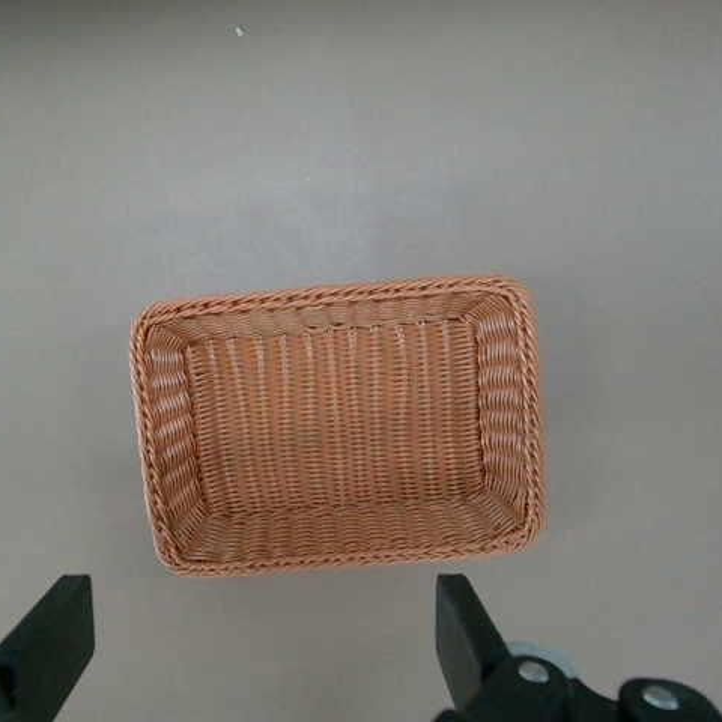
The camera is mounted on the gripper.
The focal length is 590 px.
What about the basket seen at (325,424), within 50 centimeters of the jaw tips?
yes

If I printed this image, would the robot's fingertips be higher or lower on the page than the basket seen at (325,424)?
lower

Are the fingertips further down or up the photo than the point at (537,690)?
up

